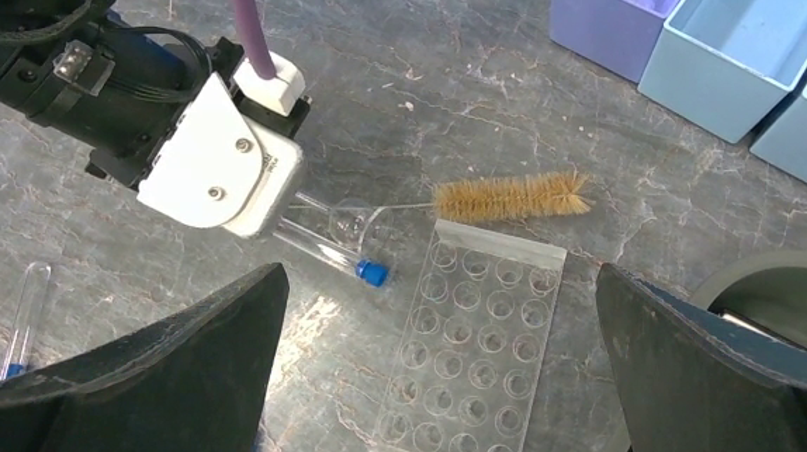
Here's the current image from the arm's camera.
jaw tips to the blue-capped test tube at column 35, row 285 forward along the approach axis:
11.4 cm.
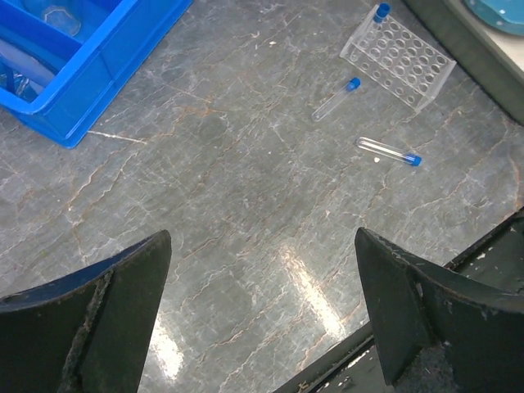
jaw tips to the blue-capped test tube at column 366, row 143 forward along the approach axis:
22.9 cm.
